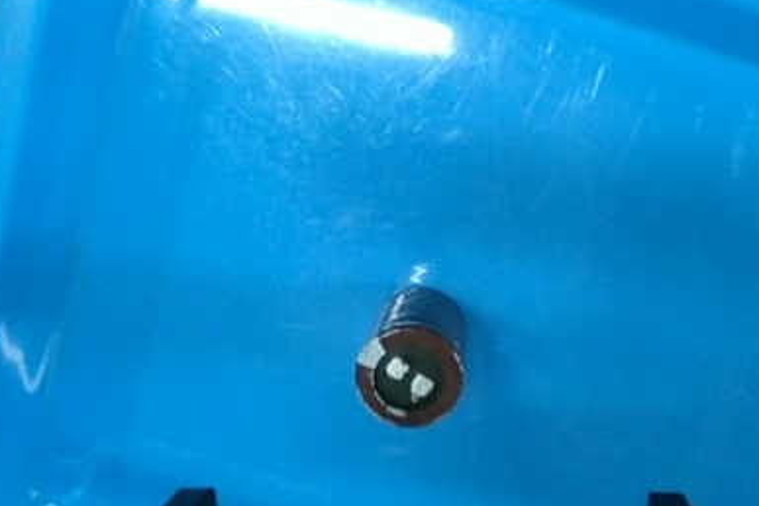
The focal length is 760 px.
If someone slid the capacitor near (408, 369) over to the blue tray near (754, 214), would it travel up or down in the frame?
up
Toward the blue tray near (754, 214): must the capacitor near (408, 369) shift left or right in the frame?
right
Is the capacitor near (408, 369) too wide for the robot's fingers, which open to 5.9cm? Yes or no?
no
